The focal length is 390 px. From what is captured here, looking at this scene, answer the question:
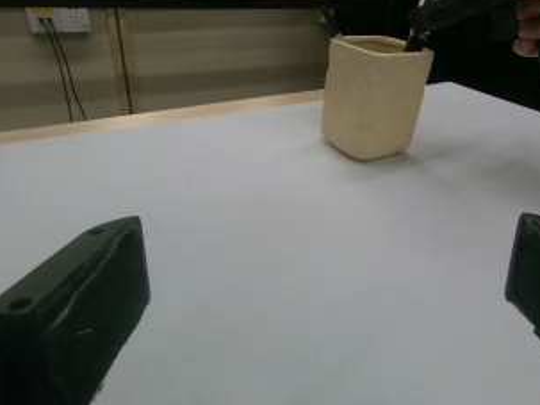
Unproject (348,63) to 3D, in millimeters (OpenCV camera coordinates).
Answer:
(74, -131, 361)

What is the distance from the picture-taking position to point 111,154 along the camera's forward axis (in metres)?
0.39

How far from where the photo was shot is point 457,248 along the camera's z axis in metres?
0.28

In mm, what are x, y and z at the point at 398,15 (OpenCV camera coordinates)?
(440, -639, 1296)

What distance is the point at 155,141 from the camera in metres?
0.41

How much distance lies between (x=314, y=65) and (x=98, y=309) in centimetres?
192.7

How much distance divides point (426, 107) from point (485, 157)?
16.3cm

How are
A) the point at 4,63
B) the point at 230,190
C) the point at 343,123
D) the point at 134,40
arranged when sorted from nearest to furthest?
the point at 230,190
the point at 343,123
the point at 4,63
the point at 134,40

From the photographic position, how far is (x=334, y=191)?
345 millimetres

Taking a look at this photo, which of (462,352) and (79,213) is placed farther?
(79,213)

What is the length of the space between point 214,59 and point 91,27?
466 mm

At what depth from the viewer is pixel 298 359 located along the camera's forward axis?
20.0 centimetres

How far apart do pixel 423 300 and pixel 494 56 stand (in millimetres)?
1038

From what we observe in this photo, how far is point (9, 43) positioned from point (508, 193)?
1.42m

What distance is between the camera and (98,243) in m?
0.08

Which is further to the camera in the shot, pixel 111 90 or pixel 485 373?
pixel 111 90

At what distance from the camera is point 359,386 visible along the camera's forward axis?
0.618 feet

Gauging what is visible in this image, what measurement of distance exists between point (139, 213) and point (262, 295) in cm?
12.7

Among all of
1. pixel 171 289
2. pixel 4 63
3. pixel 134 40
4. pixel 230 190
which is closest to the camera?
pixel 171 289

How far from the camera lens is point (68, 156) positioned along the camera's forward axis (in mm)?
379

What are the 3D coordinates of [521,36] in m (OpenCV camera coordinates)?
(0.230, -0.152, 0.340)

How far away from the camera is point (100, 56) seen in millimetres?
1374

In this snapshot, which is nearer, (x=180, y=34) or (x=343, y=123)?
(x=343, y=123)
